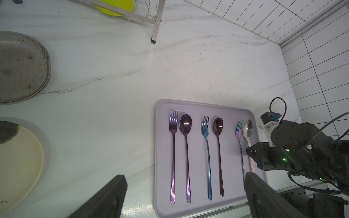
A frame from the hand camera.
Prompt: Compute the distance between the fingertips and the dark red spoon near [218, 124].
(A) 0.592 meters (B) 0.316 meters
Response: (B) 0.316 meters

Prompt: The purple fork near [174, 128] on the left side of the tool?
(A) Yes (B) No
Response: (A) Yes

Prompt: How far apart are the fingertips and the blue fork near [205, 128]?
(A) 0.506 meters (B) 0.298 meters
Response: (B) 0.298 meters

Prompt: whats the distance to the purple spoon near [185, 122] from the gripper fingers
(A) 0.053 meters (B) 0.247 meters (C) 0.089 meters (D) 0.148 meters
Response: (B) 0.247 meters

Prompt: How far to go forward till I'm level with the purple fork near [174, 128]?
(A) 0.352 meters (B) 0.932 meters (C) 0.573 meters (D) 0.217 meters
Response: (D) 0.217 meters

